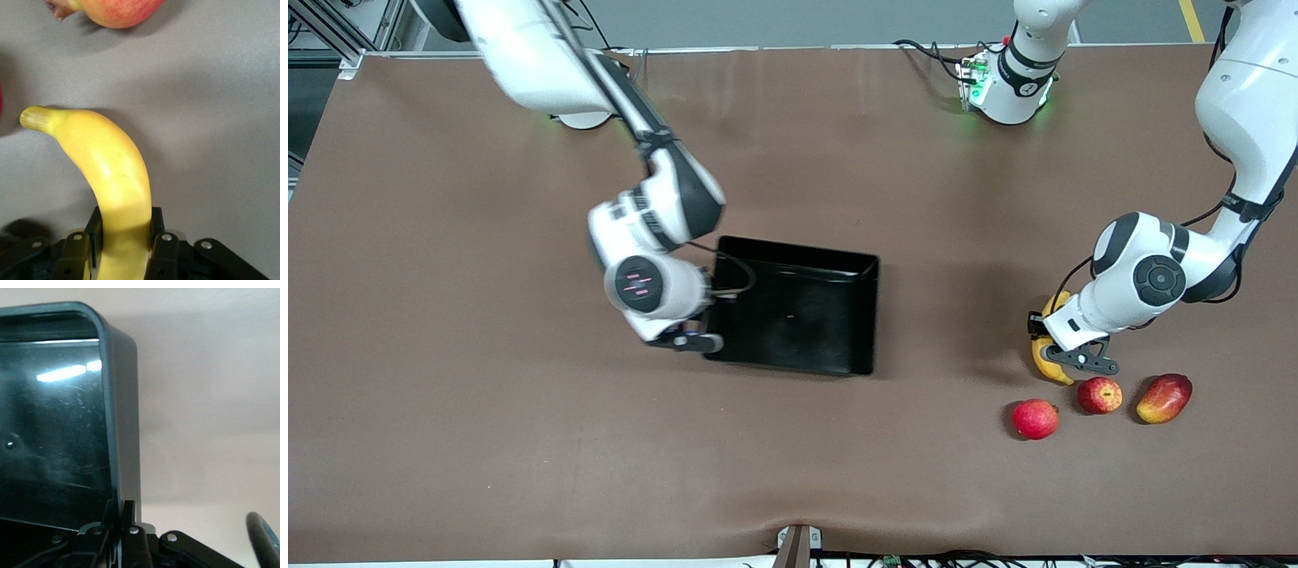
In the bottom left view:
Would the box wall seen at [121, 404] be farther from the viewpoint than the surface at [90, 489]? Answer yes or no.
no

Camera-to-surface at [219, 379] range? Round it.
26 cm

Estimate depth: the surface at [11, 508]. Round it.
27 cm

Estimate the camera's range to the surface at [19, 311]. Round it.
10 cm

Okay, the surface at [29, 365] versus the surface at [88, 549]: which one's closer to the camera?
the surface at [88, 549]

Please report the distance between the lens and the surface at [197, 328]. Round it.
24 cm

